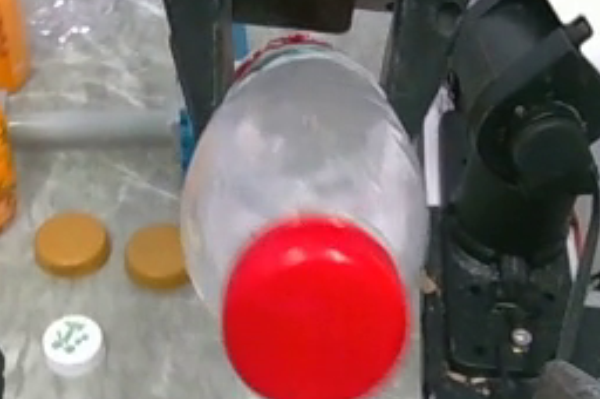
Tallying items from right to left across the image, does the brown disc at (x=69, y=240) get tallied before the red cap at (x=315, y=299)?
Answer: no
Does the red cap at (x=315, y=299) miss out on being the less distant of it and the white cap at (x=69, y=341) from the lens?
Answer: no
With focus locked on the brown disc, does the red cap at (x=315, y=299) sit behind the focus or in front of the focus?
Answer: in front of the focus
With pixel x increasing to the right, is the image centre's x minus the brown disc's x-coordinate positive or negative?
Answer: positive
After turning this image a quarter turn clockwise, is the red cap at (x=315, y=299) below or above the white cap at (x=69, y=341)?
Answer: below
